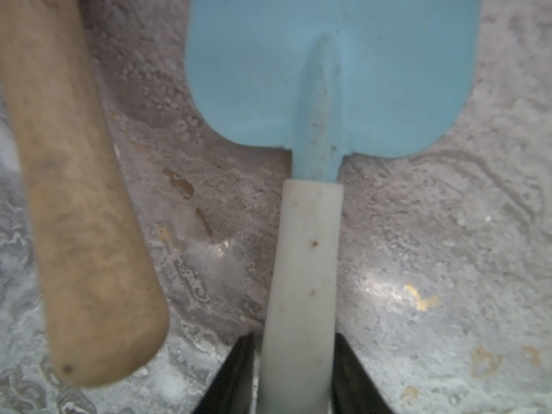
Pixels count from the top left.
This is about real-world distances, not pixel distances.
est. distance the spot at (341, 252) to the spot at (388, 346): 4.4 centimetres
true distance the light blue shovel at (323, 72) to the spot at (541, 121): 6.6 centimetres
the light blue shovel at (323, 72) depth from viewpoint: 6.4 centimetres
distance from camera to the spot at (388, 346): 9.0 centimetres
the spot at (233, 367) distance from the spot at (501, 370): 10.9 centimetres
camera range to the spot at (189, 170): 7.7 centimetres
